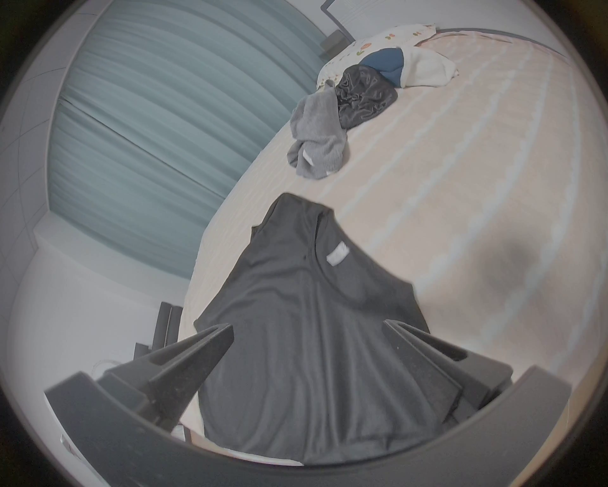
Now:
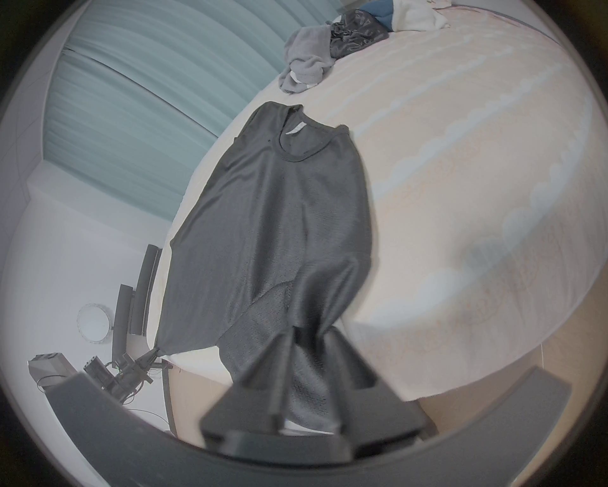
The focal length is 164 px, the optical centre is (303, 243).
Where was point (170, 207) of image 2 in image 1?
[179, 264]
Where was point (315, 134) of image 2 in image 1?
[367, 275]
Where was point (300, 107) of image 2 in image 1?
[330, 211]
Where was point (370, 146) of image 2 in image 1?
[434, 314]
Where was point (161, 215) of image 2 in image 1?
[170, 271]
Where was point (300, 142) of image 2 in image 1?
[349, 277]
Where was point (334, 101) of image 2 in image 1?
[374, 216]
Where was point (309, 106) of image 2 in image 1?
[341, 211]
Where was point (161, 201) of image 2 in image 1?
[169, 259]
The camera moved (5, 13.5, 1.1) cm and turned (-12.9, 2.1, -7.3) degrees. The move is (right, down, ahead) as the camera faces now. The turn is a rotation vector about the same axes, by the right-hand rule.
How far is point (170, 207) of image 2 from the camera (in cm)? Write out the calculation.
Match in image 1: (179, 264)
Lens distortion: too large to triangulate
Estimated depth ~ 189.0 cm
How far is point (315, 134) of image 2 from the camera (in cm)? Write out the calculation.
Match in image 1: (367, 275)
Lens distortion: too large to triangulate
Estimated depth ~ 17.9 cm
